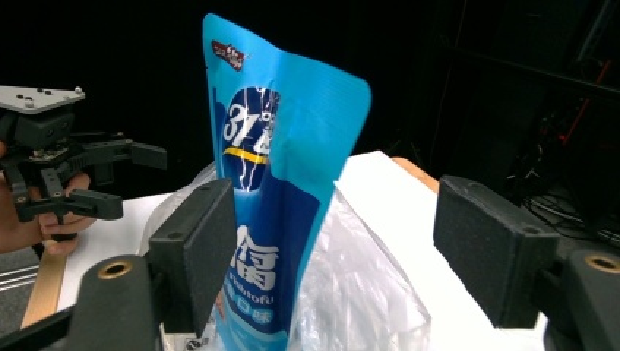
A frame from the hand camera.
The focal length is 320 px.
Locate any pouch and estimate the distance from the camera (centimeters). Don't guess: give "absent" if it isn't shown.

x=280, y=182, 15.6 centimeters

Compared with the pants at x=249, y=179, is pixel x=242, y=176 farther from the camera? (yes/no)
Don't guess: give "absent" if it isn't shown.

absent

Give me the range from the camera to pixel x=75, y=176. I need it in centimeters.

It's about 32.0 centimeters away.

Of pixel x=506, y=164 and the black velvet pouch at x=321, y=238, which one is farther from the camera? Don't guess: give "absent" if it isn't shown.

absent

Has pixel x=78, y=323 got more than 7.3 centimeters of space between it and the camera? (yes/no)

no

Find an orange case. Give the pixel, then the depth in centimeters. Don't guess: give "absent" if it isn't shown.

absent

